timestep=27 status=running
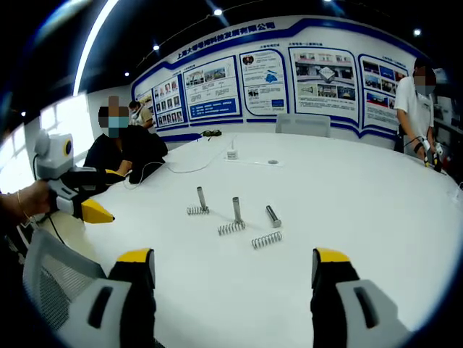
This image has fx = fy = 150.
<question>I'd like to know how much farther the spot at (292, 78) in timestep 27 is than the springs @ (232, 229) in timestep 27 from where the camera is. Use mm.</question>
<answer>~1370 mm</answer>
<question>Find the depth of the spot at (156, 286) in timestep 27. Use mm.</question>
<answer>~171 mm</answer>
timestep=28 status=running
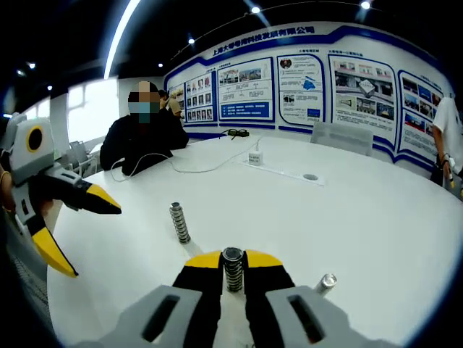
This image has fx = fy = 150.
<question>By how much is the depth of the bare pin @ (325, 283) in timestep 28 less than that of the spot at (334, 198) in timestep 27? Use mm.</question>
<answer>251 mm</answer>
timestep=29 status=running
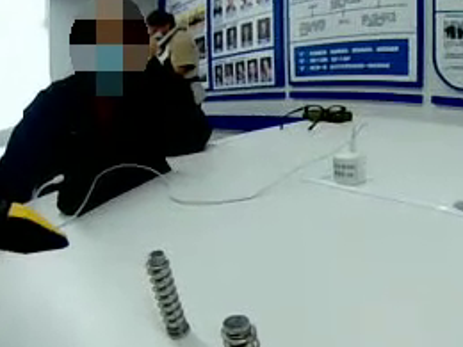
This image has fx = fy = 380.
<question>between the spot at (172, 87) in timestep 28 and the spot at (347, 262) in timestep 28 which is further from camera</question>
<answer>the spot at (172, 87) in timestep 28</answer>
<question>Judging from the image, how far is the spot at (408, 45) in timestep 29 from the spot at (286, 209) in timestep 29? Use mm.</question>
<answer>~2088 mm</answer>
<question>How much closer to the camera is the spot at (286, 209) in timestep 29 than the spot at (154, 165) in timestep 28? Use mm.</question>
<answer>81 mm</answer>
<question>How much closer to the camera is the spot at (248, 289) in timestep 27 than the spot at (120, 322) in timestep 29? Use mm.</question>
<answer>90 mm</answer>
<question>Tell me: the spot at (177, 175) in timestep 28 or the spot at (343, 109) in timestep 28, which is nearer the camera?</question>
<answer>the spot at (177, 175) in timestep 28</answer>
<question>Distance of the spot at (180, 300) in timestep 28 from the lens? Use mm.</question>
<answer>~43 mm</answer>
